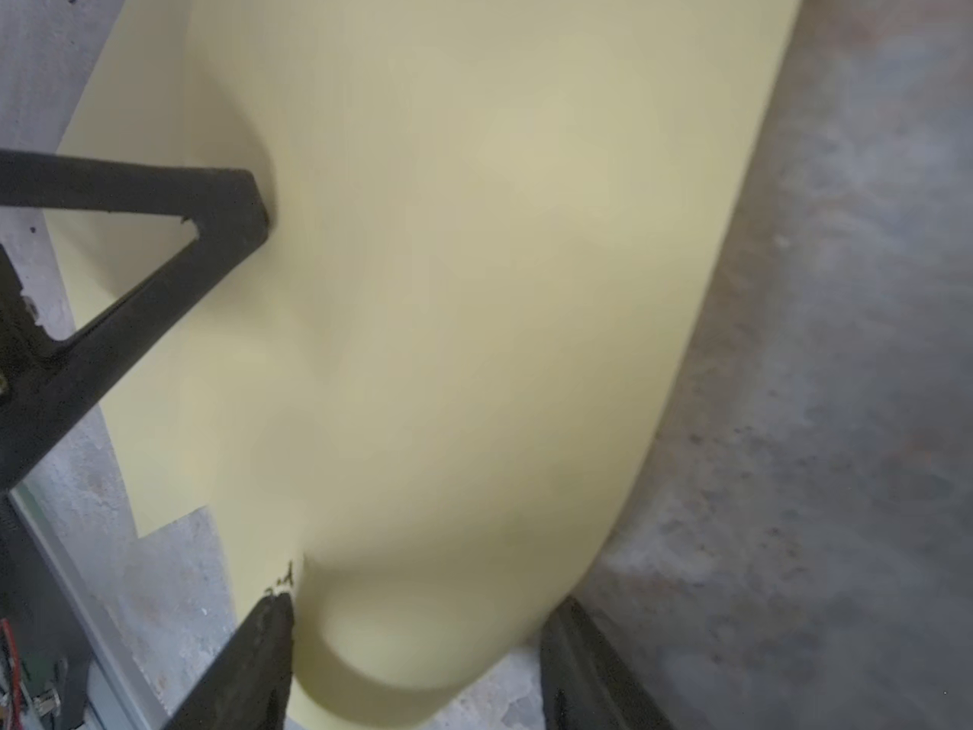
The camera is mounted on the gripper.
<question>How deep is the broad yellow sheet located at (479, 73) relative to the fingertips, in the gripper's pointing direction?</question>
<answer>33mm</answer>
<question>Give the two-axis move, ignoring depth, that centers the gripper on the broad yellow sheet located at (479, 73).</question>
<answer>right by 10mm, up by 85mm</answer>
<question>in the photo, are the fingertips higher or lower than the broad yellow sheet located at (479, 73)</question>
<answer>lower</answer>
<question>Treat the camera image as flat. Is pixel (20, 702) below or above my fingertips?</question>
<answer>below</answer>
